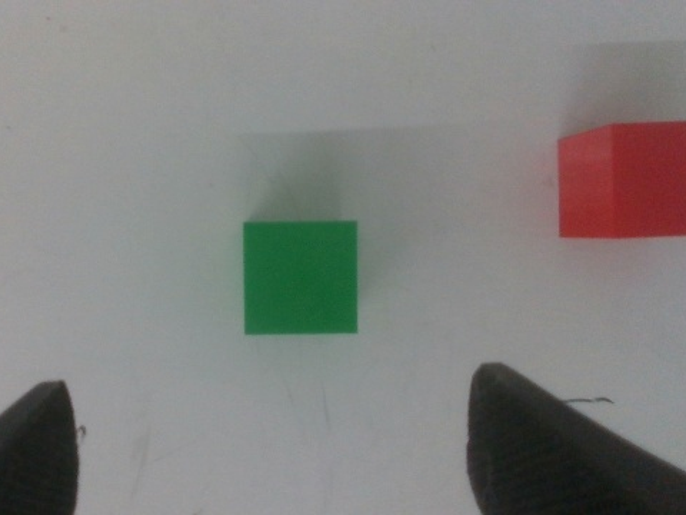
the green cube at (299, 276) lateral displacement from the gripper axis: Right by 1.4 cm.
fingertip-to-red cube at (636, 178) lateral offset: Right by 14.8 cm.
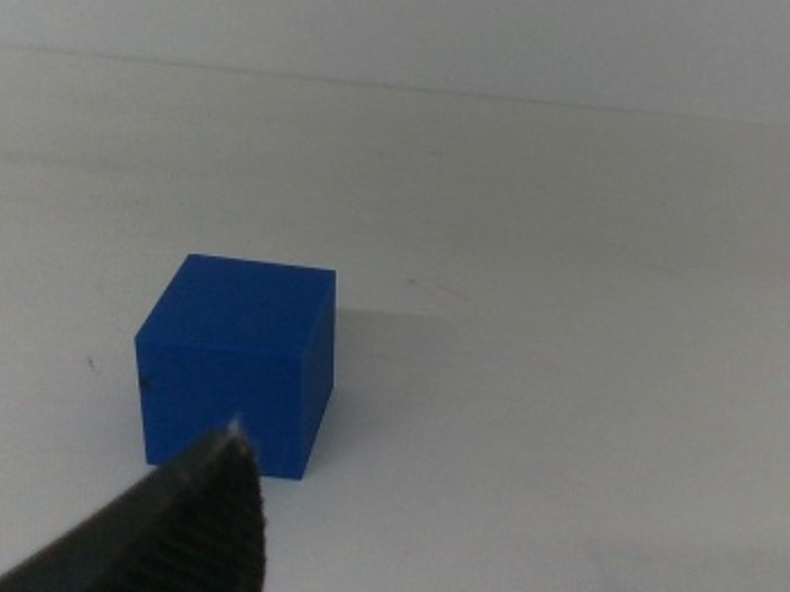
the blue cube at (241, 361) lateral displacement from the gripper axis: Left by 9.4 cm.
